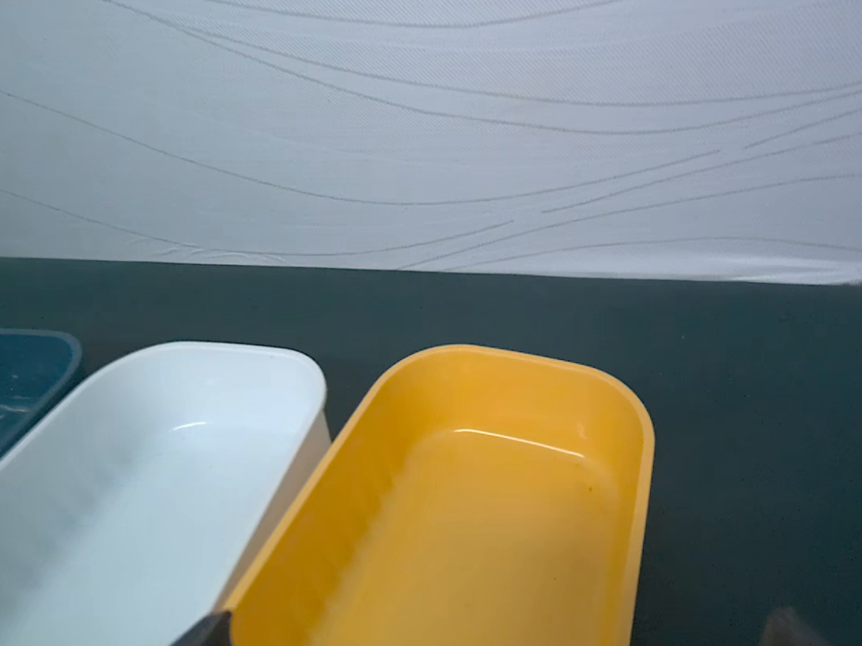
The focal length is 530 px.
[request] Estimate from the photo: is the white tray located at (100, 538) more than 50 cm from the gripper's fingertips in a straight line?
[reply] no
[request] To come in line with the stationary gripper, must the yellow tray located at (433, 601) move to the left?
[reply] no
